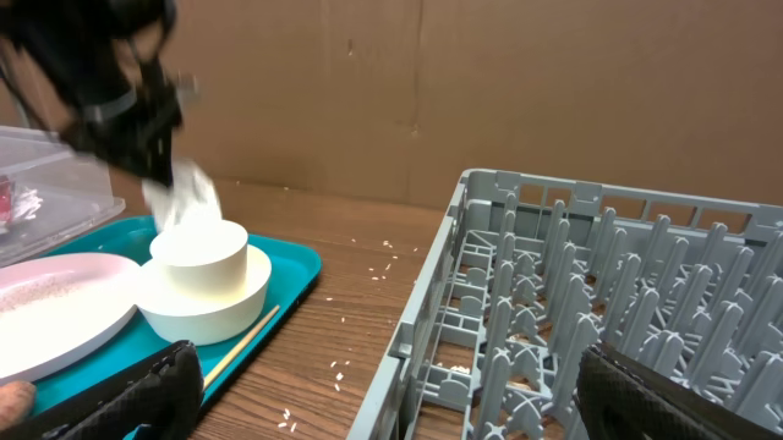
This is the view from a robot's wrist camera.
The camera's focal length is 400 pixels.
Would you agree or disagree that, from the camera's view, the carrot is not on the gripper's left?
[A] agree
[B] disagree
B
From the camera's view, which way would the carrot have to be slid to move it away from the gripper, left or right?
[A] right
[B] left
B
